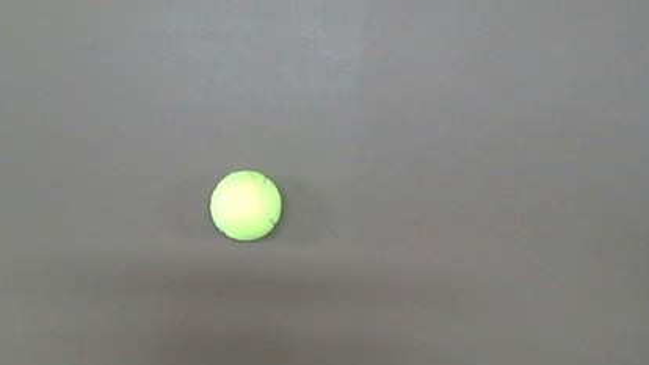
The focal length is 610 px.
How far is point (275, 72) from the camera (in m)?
0.595
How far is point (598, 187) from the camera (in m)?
0.605
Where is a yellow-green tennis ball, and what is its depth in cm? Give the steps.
Position in the image: (245, 198)
Opposite edges: (210, 205), (281, 205)
Span in pixels = 281 - 210 = 71 px
Real span: about 6.5 cm
Depth = focal length * real span / span in pixels = 610 * 6.5 / 71 = 55.8 cm
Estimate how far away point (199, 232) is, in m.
0.608
